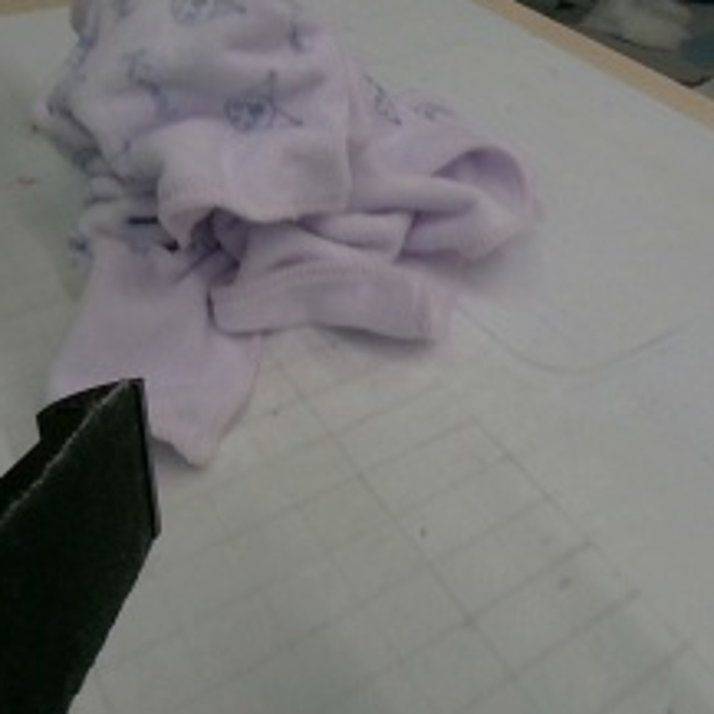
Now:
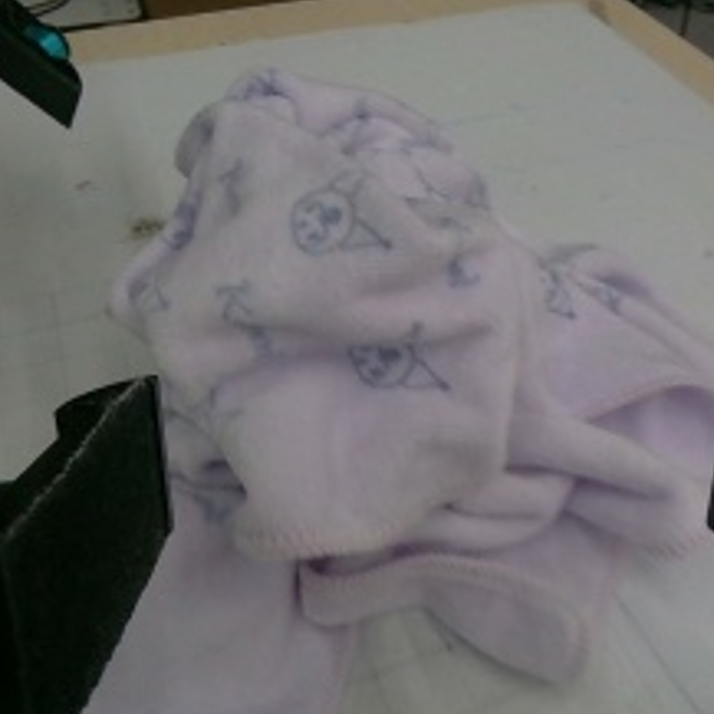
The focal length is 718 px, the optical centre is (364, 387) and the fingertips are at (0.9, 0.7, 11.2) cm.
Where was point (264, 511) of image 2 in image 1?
[175, 191]
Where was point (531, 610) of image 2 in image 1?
[386, 281]
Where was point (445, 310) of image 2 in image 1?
[292, 64]
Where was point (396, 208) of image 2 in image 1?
out of view
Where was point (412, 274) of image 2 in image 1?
[264, 35]
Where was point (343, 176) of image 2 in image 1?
out of view
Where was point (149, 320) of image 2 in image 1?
[72, 94]
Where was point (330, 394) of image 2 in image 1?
[216, 134]
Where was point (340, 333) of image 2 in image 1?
[218, 84]
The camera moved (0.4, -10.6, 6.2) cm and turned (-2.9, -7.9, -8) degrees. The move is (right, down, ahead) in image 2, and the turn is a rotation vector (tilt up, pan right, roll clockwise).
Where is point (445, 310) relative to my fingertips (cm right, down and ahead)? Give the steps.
In image 1: (292, 64)
Lens distortion: small
Corrected for the turn = (292, 64) rotated by (2.9, 7.9, 8) degrees = (440, 19)
Parallax in y = 19 - 310 = -291 px
Pixels from centre = 19 - 387 = -368 px
Depth = (focal length × move down - pixels from centre × move ahead) / parallax = (718 × (-10.6) - (-368) × 6.2) / (-291) = (-7610.8 - (-2281.6)) / (-291) = -5329.2 / (-291) = 18.3 cm
Right of the camera = (x - centre x) × depth / focal length = (445 - 364) × 18.3 / 718 = 2.1 cm
Down from the camera = (y - centre y) × depth / focal length = (310 - 387) × 18.3 / 718 = -2.0 cm
From the fingertips = (right, down, depth) - fingertips = (2.1, -2.0, 18.3) - (0.9, 0.7, 11.2) = (1.2, -2.7, 7.1) cm
Would the fingertips close on that exact spot? no
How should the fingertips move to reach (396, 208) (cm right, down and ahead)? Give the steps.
In image 1: out of view, so can't triangulate
Estimated depth ≈ 17.2 cm
Right of the camera = (x - centre x) × depth / focal length = (396 - 364) × 17.2 / 718 = 0.8 cm
Down from the camera = (y - centre y) × depth / focal length = (208 - 387) × 17.2 / 718 = -4.3 cm
From the fingertips = (right, down, depth) - fingertips = (0.8, -4.3, 17.2) - (0.9, 0.7, 11.2) = (-0.1, -5.0, 6.0) cm
Would the fingertips close on that exact spot? no
